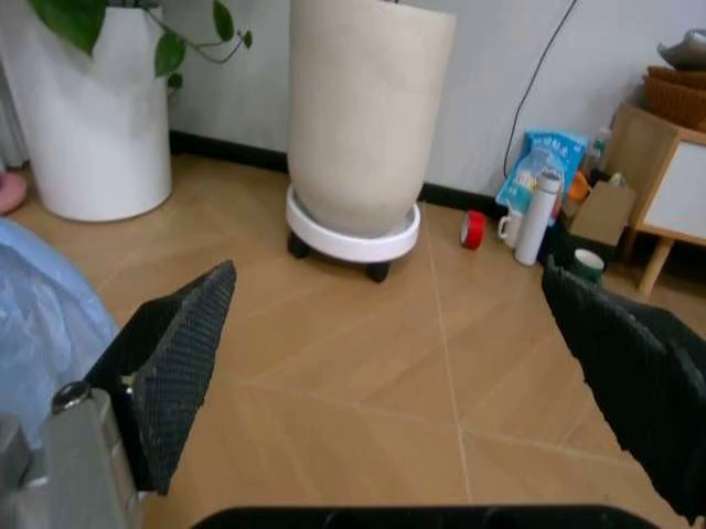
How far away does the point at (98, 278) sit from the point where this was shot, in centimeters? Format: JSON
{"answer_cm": 83.5}
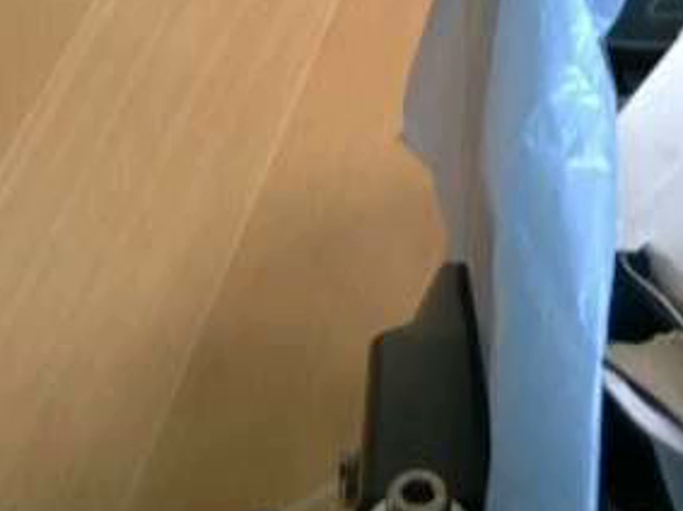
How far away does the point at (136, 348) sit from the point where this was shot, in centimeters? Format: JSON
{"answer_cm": 45.1}
